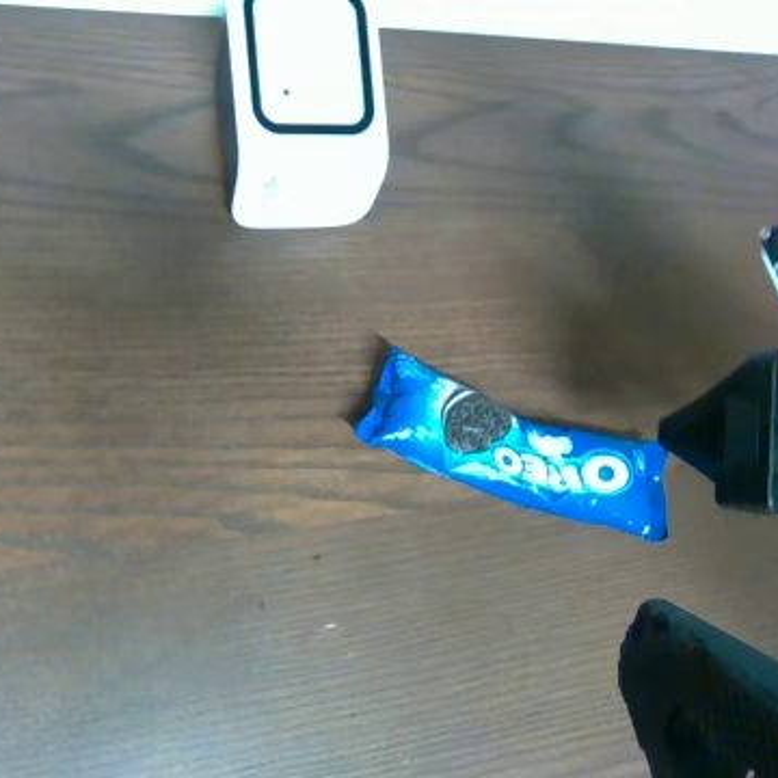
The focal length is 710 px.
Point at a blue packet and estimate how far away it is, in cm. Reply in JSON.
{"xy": [578, 474], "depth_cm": 40.2}
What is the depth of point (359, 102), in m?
0.39
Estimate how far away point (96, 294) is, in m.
0.40
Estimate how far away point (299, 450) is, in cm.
39.4
